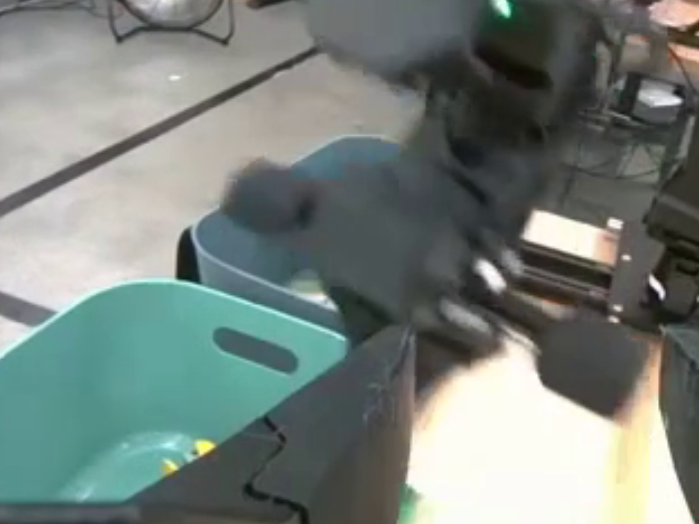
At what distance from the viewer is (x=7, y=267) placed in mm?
2059

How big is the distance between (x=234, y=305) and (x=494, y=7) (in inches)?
12.13

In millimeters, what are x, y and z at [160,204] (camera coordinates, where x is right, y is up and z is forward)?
(-579, 182, 2406)

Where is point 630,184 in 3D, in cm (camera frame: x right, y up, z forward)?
(103.2, 28.3, 253.3)

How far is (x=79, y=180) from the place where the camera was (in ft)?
8.153

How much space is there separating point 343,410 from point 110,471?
45.9 cm

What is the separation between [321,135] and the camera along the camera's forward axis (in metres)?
2.966

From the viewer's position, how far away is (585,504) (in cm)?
50.2

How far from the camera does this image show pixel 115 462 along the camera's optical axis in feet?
1.645

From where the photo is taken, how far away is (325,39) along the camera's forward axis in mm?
220

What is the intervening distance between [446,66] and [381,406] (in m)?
0.151

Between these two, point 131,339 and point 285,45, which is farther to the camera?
point 285,45

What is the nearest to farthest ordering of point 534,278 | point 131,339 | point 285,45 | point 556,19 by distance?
point 556,19, point 131,339, point 534,278, point 285,45

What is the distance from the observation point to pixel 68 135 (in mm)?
2738

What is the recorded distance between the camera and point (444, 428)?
0.558 metres

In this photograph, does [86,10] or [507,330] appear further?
[86,10]

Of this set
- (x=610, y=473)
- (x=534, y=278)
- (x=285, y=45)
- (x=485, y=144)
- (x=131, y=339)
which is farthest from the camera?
(x=285, y=45)

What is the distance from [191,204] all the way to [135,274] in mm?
409

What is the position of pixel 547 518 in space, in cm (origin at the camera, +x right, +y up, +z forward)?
(13.7, -17.7, 49.1)

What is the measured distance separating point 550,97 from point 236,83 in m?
3.246

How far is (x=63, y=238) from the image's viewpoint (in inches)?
86.76

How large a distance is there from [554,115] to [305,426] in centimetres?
21.1
